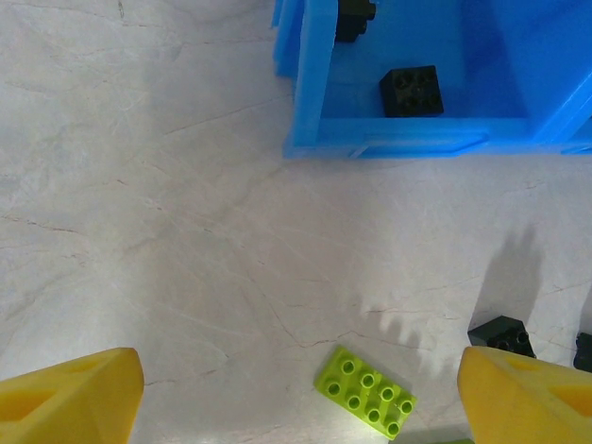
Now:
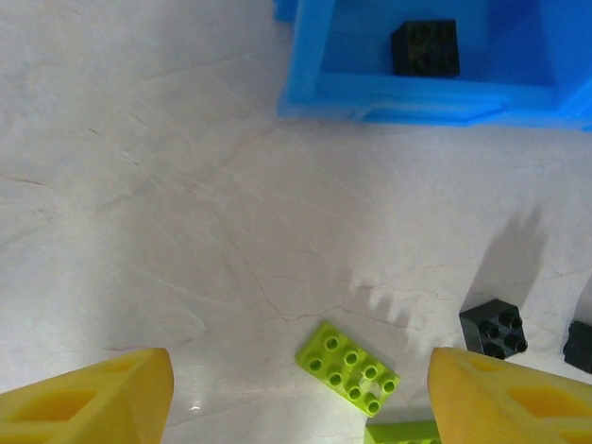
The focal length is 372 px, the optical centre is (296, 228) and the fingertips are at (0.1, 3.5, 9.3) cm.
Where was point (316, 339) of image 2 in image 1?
[333, 364]
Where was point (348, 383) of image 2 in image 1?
[367, 405]
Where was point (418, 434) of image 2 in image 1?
out of view
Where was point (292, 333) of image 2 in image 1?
[309, 359]
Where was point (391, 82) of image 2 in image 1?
[383, 122]
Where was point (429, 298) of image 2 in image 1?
[437, 319]
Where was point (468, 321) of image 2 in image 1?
[477, 338]
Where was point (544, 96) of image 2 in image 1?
[521, 126]
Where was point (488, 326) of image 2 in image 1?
[496, 341]
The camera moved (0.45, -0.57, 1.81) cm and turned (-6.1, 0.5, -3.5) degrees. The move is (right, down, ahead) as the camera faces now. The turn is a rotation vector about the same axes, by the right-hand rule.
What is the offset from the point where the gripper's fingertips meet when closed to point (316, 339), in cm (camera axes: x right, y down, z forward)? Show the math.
Same point in image 1: (333, 364)
Lens distortion: small
With the camera's turn undone = (333, 364) rotated by (6.1, -0.5, 3.5) degrees = (322, 322)
Disparity in y = 322 − 339 = -17 px
Pixels from centre = 322 − 228 = 94 px
Depth = (focal length × move down − pixels from centre × move ahead) / disparity = (372 × (-0.57) − 94 × 1.81) / (-17) = (-212.04 − 170.14) / (-17) = -382.18 / (-17) = 22.5 cm
Right of the camera = (x − centre x) × depth / focal length = (316 − 296) × 22.5 / 372 = 1.2 cm
Down from the camera = (y − centre y) × depth / focal length = (339 − 228) × 22.5 / 372 = 6.7 cm
Offset = (right, down, depth) − fingertips = (1.2, 6.7, 22.5) − (0.1, 3.5, 9.3) = (1.1, 3.2, 13.2) cm
Between the fingers? no
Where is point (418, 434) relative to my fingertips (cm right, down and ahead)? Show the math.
Same point in image 1: out of view, so can't triangulate
Estimated depth ≈ 23.8 cm
Right of the camera ≈ 7.9 cm
Down from the camera ≈ 13.3 cm
Offset = (right, down, depth) − fingertips = (7.9, 13.3, 23.8) − (0.1, 3.5, 9.3) = (7.8, 9.8, 14.5) cm
Between the fingers? no
